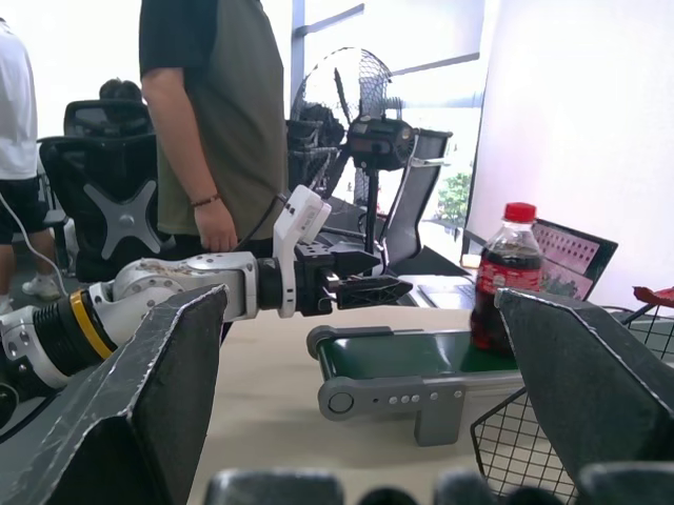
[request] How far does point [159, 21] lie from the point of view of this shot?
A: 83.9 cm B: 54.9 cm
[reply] A
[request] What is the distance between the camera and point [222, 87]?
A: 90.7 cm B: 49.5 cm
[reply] A
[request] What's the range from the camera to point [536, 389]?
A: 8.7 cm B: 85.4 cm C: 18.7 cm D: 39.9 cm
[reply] A
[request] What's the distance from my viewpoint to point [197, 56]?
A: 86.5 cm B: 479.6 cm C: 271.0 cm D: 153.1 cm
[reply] A
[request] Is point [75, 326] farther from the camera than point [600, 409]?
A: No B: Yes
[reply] B
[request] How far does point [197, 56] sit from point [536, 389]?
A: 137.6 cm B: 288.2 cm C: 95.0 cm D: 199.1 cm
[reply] C
